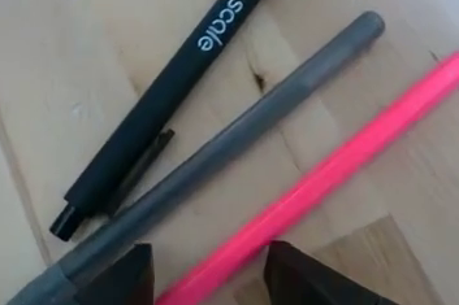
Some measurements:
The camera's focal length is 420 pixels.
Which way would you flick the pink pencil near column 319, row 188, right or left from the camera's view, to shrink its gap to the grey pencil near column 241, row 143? Left
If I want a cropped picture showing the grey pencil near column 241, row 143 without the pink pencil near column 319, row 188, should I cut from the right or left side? Right
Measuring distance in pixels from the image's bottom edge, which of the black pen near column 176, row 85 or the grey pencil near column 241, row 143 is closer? The grey pencil
